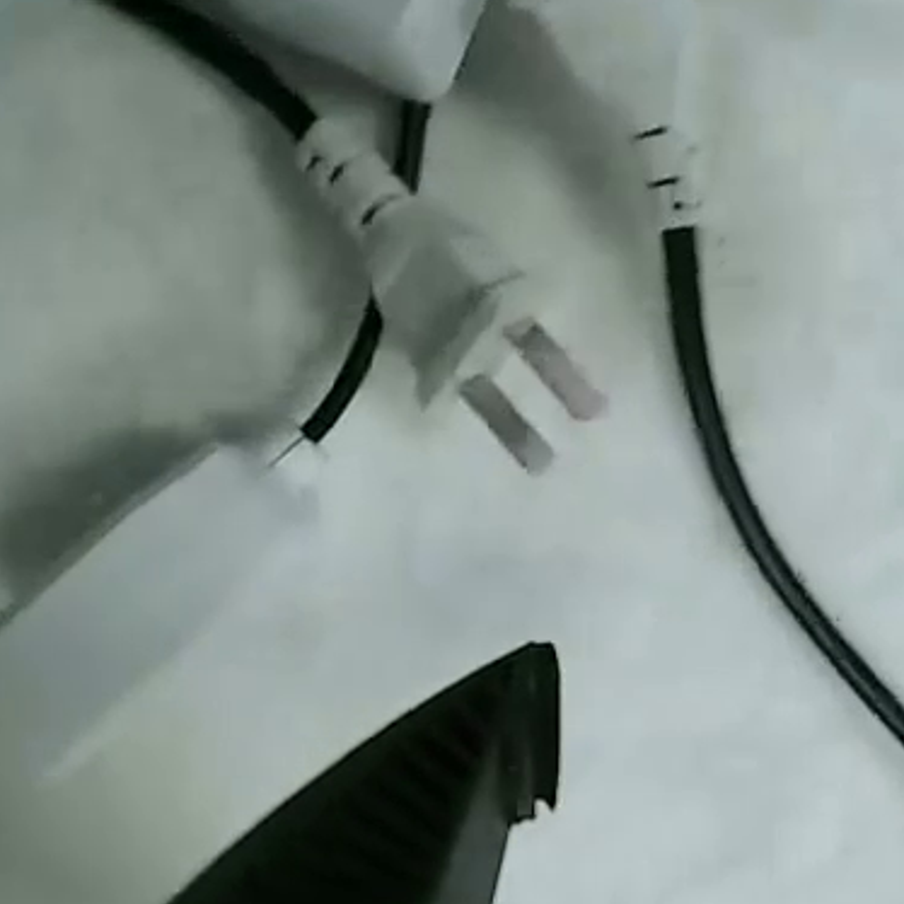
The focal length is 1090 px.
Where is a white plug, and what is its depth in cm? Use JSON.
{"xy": [450, 296], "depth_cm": 14.4}
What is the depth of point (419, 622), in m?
0.177
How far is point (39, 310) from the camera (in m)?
0.161
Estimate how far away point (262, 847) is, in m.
0.096
